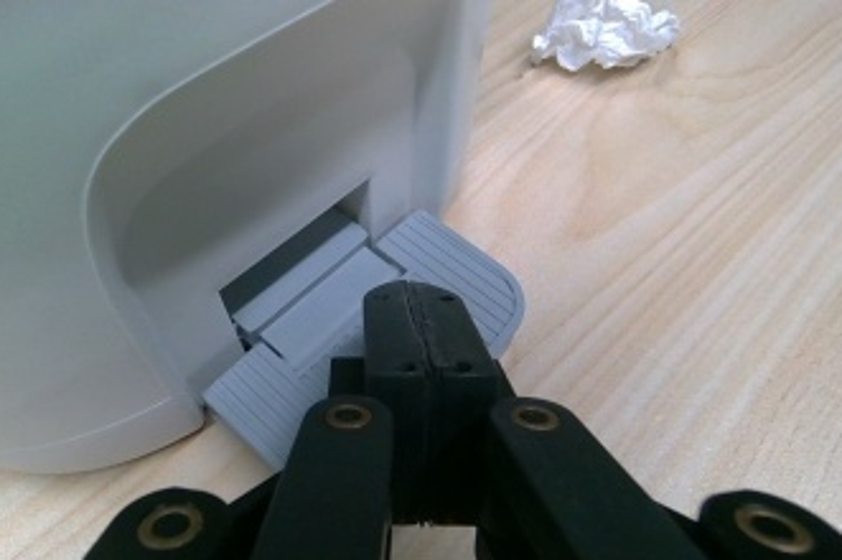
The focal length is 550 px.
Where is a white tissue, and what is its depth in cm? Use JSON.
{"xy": [614, 31], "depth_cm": 17.8}
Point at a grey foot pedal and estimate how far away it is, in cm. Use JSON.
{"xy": [296, 314], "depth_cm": 12.3}
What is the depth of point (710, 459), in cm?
11.1
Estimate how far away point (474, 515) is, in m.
0.081
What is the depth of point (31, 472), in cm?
10.9
